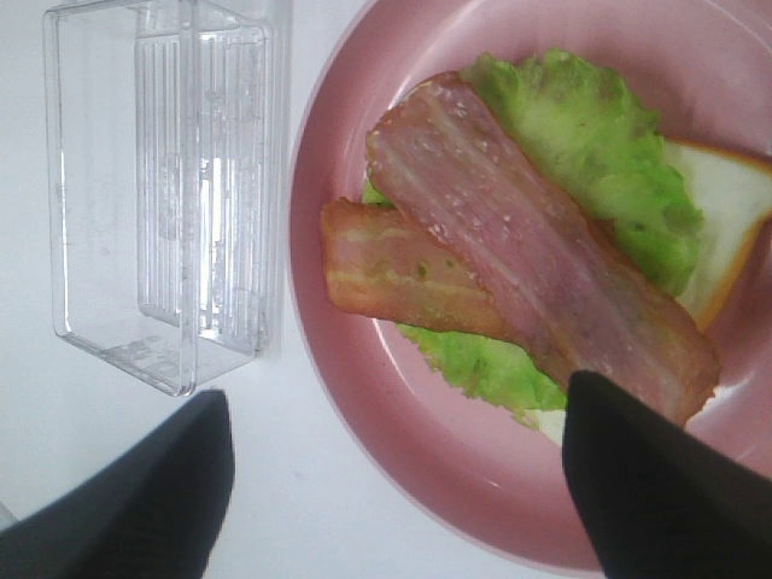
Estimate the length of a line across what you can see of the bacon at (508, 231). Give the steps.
Actual size ≈ 13.4 cm
Opposite edges: (392, 109), (687, 418)
Size in pixels = √((687 - 392)² + (418 - 109)²) = 427 px
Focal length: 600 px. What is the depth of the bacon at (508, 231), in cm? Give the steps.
Depth = focal length × actual size / size in pixels = 600 × 13.4 / 427 = 18.8 cm
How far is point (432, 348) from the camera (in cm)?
22.2
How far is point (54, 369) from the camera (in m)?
0.481
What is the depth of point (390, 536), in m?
0.281
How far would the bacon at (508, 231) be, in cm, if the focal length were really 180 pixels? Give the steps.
Depth = focal length × actual size / size in pixels = 180 × 13.4 / 427 = 5.6 cm
